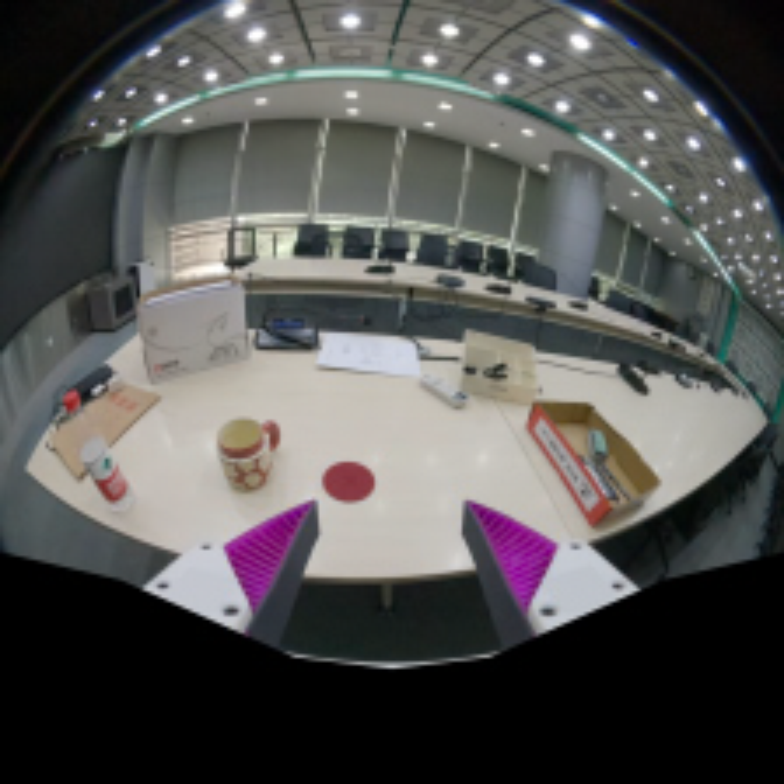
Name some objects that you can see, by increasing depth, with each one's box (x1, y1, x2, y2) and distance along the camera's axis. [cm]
- patterned mug: [217, 420, 276, 494]; 41.2 cm
- red round coaster: [322, 462, 374, 504]; 50.2 cm
- white box: [136, 276, 248, 382]; 63.8 cm
- white remote control: [420, 374, 469, 410]; 76.6 cm
- black electronic device: [256, 318, 318, 350]; 89.7 cm
- white paper sheet: [318, 332, 420, 378]; 91.8 cm
- black electronic device: [616, 364, 648, 396]; 108.4 cm
- black office chair: [294, 224, 332, 259]; 415.1 cm
- black office chair: [343, 224, 374, 259]; 435.0 cm
- black office chair: [378, 228, 410, 262]; 481.3 cm
- black office chair: [416, 234, 448, 266]; 486.7 cm
- black office chair: [455, 242, 483, 273]; 512.1 cm
- black office chair: [486, 245, 511, 280]; 551.6 cm

